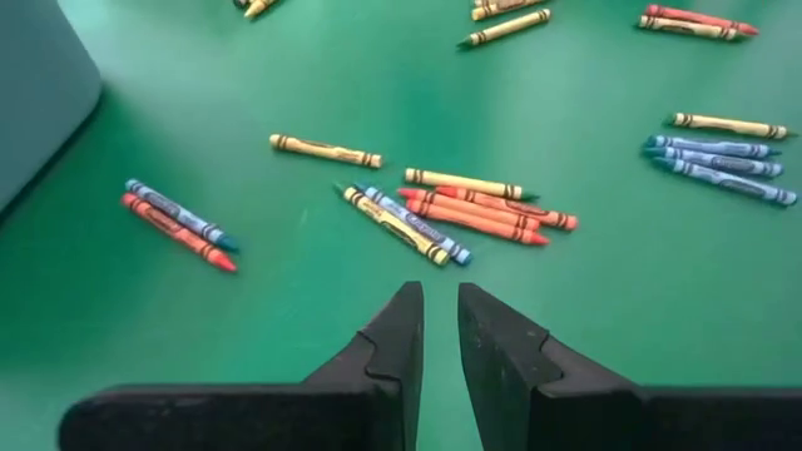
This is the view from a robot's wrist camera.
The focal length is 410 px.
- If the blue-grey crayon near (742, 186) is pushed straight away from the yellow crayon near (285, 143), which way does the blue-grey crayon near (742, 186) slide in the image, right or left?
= right
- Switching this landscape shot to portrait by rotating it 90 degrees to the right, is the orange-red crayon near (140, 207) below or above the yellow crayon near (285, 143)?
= above
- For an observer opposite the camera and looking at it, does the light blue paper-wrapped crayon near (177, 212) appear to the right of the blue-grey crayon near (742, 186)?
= yes
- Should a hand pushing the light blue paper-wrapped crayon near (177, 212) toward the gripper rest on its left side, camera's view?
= yes
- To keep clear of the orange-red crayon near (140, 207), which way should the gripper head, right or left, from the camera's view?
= right
